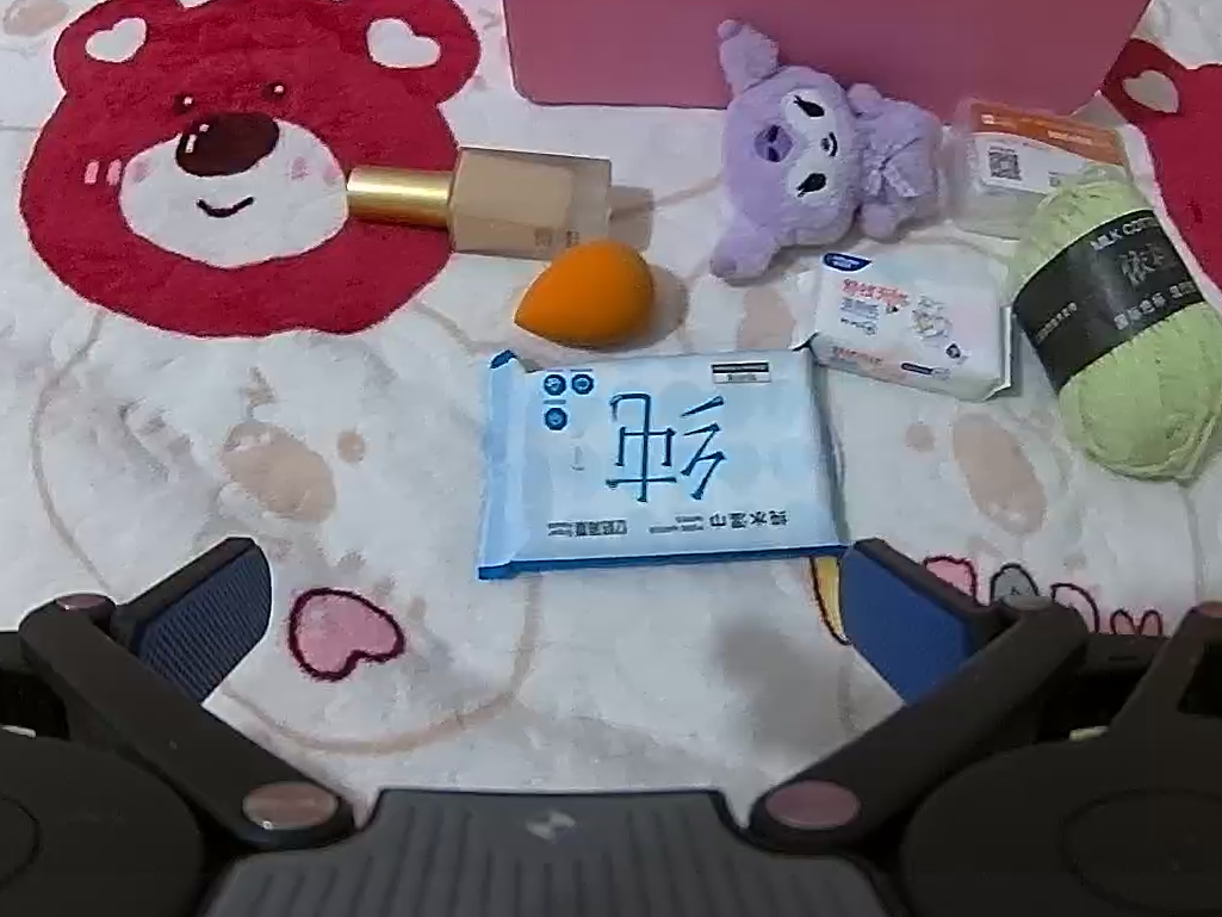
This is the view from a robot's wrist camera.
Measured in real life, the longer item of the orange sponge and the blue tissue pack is the blue tissue pack.
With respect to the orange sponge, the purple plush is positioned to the right in the frame.
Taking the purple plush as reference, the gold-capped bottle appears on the left side in the photo.
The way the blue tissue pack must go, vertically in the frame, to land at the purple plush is up.
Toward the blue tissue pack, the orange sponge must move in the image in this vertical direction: down.
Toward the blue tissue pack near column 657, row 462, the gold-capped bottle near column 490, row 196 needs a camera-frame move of 6.1 cm right, 10.1 cm down and 5.9 cm back.
